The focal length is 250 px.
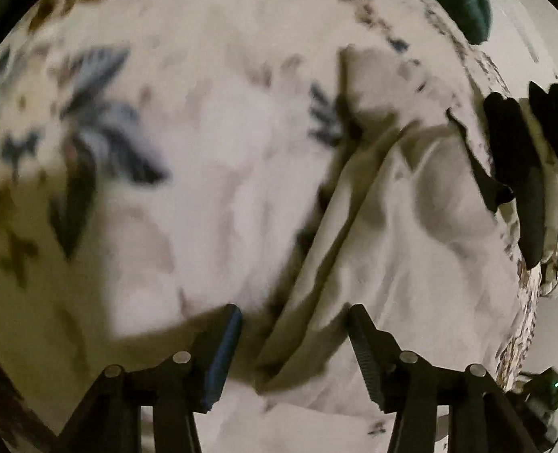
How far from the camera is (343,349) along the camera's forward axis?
4.34 inches

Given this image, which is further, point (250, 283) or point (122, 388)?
point (250, 283)

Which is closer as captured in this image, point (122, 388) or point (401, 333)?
point (122, 388)

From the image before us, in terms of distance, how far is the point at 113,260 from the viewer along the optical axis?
0.305 feet

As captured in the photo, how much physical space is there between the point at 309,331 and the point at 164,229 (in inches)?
3.36

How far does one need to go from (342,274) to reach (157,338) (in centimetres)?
9.7

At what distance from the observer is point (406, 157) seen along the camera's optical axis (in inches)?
5.71

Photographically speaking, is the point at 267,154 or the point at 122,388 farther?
the point at 267,154

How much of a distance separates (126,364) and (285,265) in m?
0.100

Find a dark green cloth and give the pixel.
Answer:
(464, 0)

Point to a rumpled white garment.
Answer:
[403,229]

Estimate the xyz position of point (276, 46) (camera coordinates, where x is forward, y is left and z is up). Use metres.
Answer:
(0.139, 0.004, 0.126)

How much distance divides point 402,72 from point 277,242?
198 mm

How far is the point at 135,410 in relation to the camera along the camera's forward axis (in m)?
0.054

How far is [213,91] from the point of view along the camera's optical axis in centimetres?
12.1

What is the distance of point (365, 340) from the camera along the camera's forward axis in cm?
8.5

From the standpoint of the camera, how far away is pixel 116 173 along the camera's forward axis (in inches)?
3.77

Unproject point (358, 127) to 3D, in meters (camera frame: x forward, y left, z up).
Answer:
(0.157, -0.055, 0.071)

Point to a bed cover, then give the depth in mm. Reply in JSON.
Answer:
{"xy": [101, 140], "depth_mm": 92}

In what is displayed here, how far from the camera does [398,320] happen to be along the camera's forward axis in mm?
134
